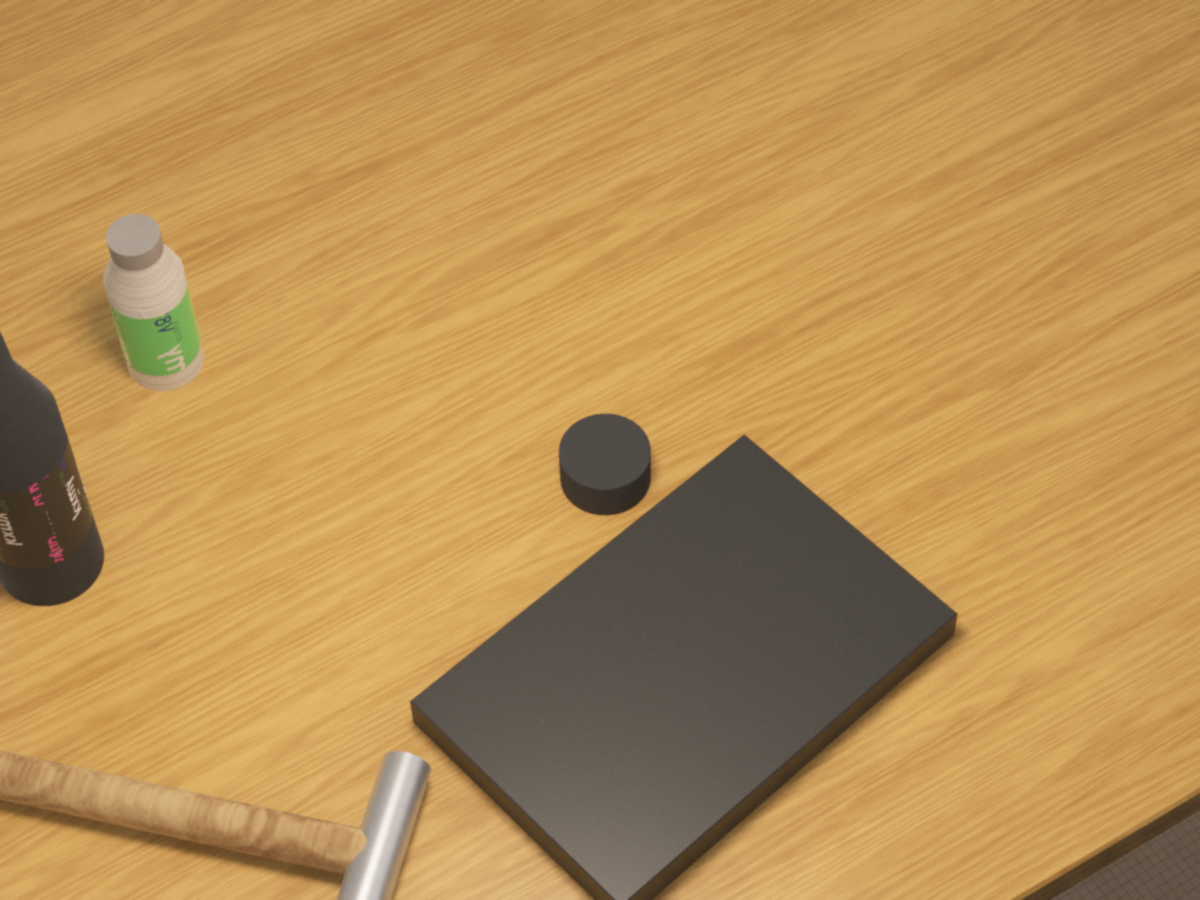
[INFO] the bottle at pixel (151, 305) camera depth: 1.48 meters
[INFO] the box at pixel (682, 674) z-depth: 1.41 meters
[INFO] more remote of point (45, 428) and point (1181, 39): Point (1181, 39)
[INFO] lens-to-cap at pixel (605, 464) distance: 1.48 meters
[INFO] 3D dist the bottle at pixel (151, 305) to the cap at pixel (605, 464): 0.27 meters
[INFO] depth reading for point (538, 724): 1.39 meters
[INFO] range to point (782, 537): 1.45 meters
